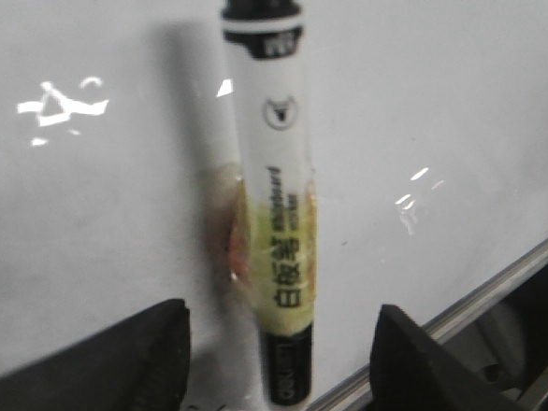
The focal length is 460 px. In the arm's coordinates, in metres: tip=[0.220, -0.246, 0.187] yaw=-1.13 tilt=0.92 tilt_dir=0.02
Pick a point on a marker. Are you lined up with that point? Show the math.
Marker: at (280, 253)
Where the gripper would land if lowered vertically: (280, 336)
Error right in the image ≈ -0.012 m
Error up in the image ≈ 0.014 m
Image right, in the arm's axes = (cos(yaw), sin(yaw)) = (cos(-1.13), sin(-1.13)) = (0.427, -0.904)
Image up, in the arm's axes = (-sin(yaw), cos(yaw)) = (0.904, 0.427)
Move = error right × image right + error up × image up = -0.012 × (0.427, -0.904) + 0.014 × (0.904, 0.427) = (0.008, 0.017) m
Target = tip + move = (0.220, -0.246) + (0.008, 0.017) = (0.228, -0.229) m
Distance to move = √(0.008² + 0.017²) = 0.019 m
Lined up (within 0.02 m)? 0.019 < 0.02, so yes
